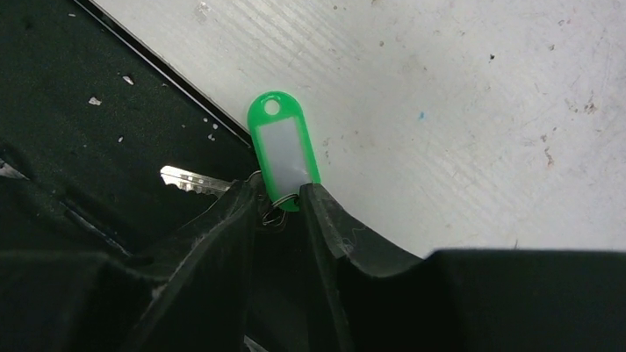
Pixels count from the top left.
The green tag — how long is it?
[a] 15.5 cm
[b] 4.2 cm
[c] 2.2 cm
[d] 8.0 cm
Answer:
b
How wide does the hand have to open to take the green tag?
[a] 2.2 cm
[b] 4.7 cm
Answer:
a
